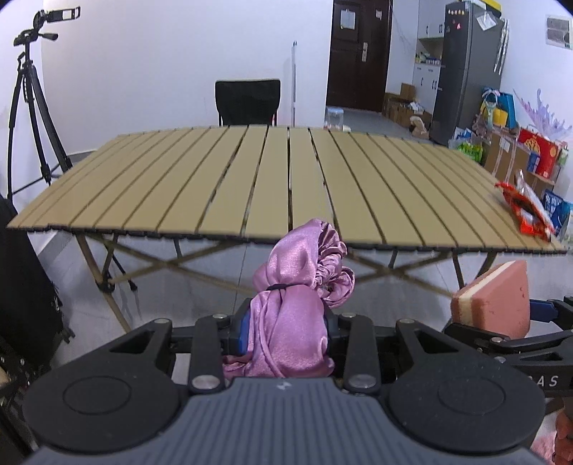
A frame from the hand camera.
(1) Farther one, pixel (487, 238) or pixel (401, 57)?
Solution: Pixel (401, 57) is the more distant one.
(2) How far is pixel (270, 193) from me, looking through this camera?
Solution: Depth: 16.1 in.
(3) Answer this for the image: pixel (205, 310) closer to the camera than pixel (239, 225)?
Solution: no
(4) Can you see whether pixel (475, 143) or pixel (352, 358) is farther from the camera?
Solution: The more distant is pixel (475, 143).
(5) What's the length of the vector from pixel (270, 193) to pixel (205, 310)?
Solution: ~21.9 in
